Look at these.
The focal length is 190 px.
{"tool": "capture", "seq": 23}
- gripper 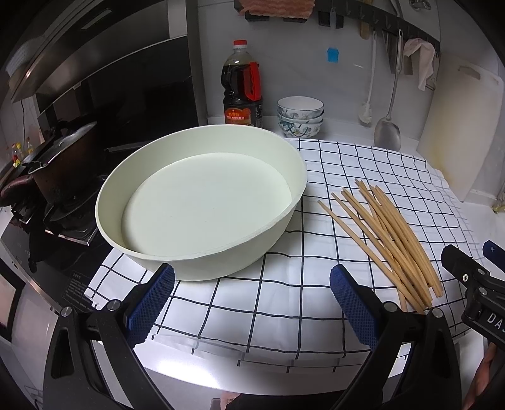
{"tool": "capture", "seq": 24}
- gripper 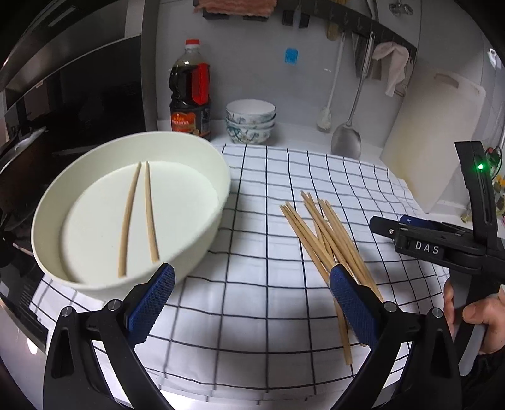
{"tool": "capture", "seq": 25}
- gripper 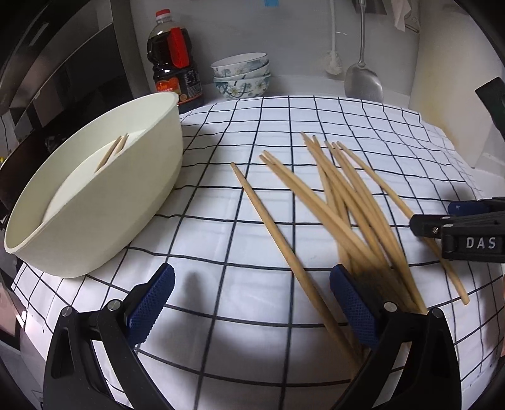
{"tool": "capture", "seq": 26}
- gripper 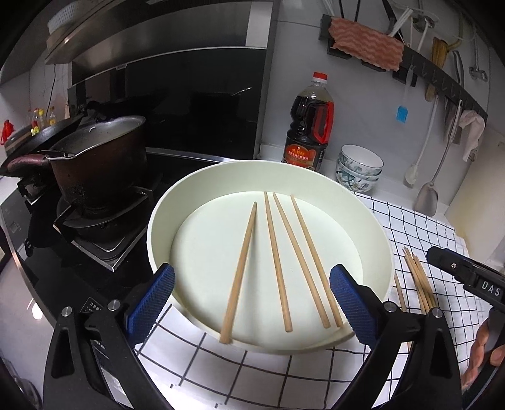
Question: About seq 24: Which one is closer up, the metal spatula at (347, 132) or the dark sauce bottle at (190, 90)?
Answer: The dark sauce bottle

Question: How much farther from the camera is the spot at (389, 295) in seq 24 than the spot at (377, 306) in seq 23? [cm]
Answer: 14cm

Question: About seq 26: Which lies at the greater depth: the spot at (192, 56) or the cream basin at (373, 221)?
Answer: The spot at (192, 56)

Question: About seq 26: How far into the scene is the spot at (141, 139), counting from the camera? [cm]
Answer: About 25cm

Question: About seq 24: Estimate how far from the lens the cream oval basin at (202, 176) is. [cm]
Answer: About 30cm

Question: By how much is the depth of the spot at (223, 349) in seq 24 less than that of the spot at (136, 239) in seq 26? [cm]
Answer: 11cm

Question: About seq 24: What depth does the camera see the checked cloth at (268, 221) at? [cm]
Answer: About 28cm

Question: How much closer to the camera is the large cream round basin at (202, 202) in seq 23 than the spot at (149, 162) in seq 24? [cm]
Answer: 5cm

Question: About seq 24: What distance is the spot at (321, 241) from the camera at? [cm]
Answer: About 26cm

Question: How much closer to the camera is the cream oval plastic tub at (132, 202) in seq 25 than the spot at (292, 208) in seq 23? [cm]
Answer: 5cm

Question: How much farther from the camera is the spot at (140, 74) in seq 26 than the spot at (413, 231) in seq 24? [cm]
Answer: 26cm

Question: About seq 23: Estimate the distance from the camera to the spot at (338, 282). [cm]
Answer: About 10cm

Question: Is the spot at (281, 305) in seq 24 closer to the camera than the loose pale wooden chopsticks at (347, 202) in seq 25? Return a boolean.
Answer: False

